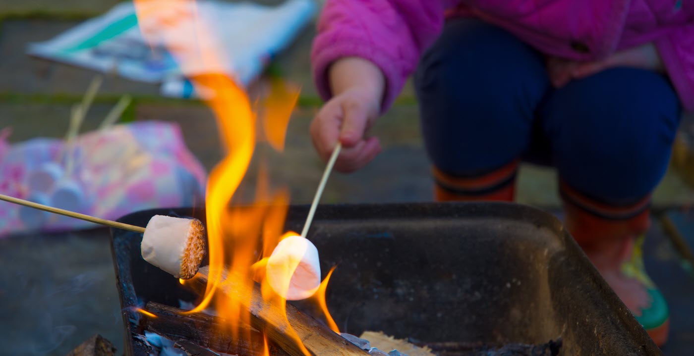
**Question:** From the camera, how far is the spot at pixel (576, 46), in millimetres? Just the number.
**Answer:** 736

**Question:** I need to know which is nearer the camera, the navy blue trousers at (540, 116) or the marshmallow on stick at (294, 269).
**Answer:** marshmallow on stick

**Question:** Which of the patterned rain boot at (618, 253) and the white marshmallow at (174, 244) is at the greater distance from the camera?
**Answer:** patterned rain boot

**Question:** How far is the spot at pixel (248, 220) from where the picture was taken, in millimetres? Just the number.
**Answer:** 607

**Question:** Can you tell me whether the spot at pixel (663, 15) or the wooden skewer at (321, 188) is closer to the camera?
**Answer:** wooden skewer at (321, 188)

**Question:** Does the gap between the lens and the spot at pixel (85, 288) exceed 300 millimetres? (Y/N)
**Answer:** Y.

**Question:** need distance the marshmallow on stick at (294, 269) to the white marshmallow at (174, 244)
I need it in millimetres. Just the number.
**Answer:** 71

